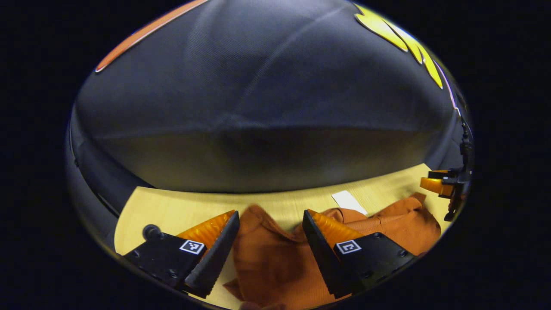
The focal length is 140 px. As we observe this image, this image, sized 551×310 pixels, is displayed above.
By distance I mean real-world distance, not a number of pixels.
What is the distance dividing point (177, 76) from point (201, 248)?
0.532ft

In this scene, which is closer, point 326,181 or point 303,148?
point 303,148

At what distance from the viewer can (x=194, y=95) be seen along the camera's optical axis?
0.100 m

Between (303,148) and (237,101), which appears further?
(303,148)

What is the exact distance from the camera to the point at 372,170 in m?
0.245

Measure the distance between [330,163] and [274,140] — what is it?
10.3 cm

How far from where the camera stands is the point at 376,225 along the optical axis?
6.34 inches

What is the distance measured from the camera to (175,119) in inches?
4.41

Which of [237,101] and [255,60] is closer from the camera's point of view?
[255,60]

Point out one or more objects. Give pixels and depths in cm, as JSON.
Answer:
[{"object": "rust-orange knit garment", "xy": [275, 262], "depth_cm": 13.6}, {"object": "pale wooden table", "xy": [181, 211], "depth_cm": 20.3}, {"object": "small white tag", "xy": [348, 201], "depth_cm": 23.3}]

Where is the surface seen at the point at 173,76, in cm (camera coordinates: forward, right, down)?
(8.1, -9.6, -8.9)

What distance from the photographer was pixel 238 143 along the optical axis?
146 mm

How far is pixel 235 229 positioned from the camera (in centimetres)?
12.6

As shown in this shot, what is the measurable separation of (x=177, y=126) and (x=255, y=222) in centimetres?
17.9

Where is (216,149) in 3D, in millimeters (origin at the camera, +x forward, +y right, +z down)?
(150, -67, -12)

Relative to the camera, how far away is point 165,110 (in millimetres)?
102

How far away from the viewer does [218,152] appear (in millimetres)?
153

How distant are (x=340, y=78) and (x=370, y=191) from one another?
11.01 inches
